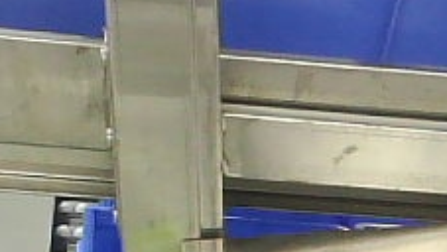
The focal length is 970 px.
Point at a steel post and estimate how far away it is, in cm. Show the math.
Position in the image: (164, 87)
Opposite edges: (116, 163), (219, 160)
Apparent size = sqrt((219 - 116)^2 + (163 - 160)^2) = 103 px
Actual size ≈ 6.0 cm
Distance = focal length * actual size / apparent size = 970 * 6.0 / 103 = 56.5 cm
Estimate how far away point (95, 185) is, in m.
0.617
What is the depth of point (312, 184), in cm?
58.7
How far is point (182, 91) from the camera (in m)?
0.550
